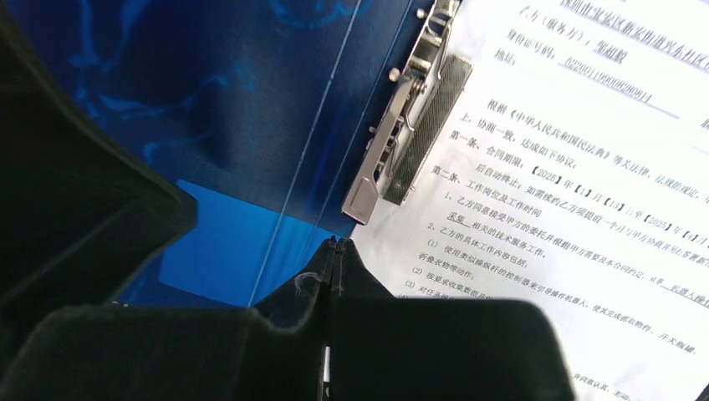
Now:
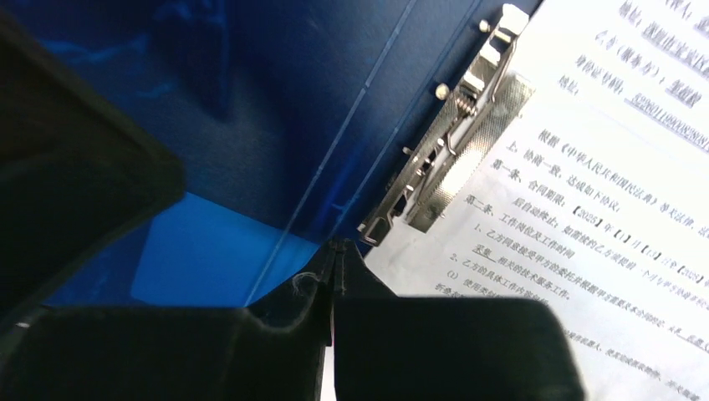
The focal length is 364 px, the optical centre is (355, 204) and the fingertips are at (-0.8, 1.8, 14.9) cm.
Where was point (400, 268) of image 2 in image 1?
[384, 241]
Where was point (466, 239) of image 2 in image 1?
[440, 208]
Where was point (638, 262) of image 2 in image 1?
[603, 215]
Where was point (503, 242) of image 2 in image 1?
[474, 207]
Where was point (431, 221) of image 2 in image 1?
[404, 194]
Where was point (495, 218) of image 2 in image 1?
[462, 185]
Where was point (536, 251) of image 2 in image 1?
[505, 213]
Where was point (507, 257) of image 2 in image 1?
[480, 222]
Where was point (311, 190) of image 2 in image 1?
[298, 173]
